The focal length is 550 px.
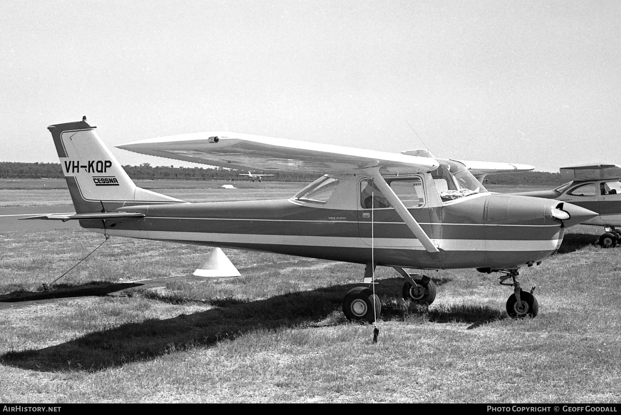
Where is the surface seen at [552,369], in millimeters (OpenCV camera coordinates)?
(2337, 1565, 5309)

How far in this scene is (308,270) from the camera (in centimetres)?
1240

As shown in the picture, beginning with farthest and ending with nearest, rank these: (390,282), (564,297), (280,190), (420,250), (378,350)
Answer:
(280,190), (390,282), (564,297), (420,250), (378,350)

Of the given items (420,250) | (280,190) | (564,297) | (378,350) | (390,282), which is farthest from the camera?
(280,190)

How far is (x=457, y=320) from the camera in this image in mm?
7730

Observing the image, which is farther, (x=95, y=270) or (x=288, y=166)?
(x=95, y=270)

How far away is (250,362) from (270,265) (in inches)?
292

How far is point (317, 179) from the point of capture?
8.59 m

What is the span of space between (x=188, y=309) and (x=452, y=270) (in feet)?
20.2

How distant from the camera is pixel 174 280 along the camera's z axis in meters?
10.8

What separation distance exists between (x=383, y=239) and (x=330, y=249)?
827 mm

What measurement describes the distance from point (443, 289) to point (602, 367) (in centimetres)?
483

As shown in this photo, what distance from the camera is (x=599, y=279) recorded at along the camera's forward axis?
1069 cm

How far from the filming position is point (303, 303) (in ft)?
29.3

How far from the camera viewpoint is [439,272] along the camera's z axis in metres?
11.9

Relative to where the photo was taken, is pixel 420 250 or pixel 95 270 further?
pixel 95 270

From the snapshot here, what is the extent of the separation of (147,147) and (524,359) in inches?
174

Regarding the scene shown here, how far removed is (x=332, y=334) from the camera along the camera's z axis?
690 cm

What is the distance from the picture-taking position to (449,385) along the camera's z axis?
5.00m

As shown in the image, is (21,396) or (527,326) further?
(527,326)

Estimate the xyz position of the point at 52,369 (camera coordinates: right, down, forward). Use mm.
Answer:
(-2603, 1635, 5547)

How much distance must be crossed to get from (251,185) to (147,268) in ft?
208

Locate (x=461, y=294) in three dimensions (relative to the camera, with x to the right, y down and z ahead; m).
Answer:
(2.67, 1.53, 9.69)
